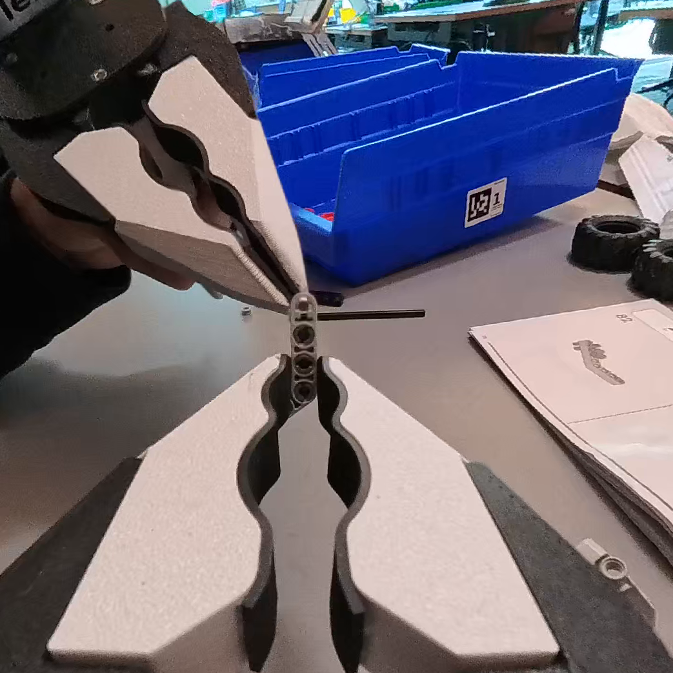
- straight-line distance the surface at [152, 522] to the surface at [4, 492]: 22.4 cm
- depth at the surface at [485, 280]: 41.4 cm
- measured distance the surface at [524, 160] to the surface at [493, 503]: 41.7 cm
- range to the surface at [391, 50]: 100.9 cm
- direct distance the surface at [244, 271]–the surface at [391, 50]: 97.7 cm
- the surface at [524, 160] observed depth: 44.9 cm
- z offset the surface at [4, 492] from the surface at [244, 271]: 8.1 cm
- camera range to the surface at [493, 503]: 8.4 cm
